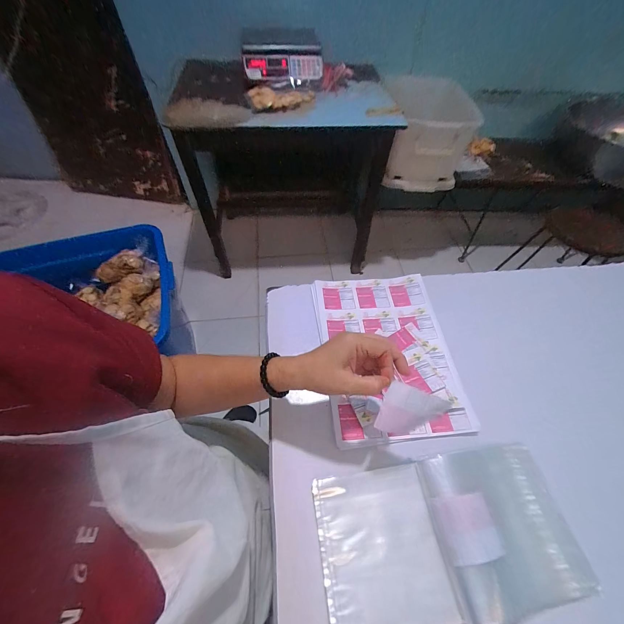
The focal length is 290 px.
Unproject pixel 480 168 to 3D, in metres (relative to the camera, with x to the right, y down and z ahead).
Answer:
(0.805, -0.685, 1.365)

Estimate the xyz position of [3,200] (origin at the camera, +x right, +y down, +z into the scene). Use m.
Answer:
(-1.970, -0.713, 1.823)

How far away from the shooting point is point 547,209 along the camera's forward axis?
64.29 inches

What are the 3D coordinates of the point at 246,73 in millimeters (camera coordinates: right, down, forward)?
(-238, -873, 1044)

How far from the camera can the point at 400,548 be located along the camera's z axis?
334 mm

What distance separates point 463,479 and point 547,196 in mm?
1883

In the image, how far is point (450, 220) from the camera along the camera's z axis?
68.19 inches

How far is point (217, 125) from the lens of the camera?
94.1cm

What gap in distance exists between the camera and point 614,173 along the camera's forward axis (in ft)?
4.802

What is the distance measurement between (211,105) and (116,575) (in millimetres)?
1136

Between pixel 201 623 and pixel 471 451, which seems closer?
pixel 201 623

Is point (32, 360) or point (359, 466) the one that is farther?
point (359, 466)

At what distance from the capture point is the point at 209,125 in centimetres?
98.7

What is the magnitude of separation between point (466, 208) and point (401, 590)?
1.842 m

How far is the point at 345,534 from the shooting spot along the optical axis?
1.108 ft

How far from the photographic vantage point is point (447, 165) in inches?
46.74

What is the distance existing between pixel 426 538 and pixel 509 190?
5.910 ft

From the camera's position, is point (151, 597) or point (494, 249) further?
point (494, 249)

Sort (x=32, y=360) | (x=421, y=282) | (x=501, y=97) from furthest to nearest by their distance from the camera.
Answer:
1. (x=501, y=97)
2. (x=421, y=282)
3. (x=32, y=360)

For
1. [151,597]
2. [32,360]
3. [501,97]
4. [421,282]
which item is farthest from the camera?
[501,97]

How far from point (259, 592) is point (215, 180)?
4.607 feet

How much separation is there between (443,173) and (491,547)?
1.298m

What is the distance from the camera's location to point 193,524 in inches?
9.23
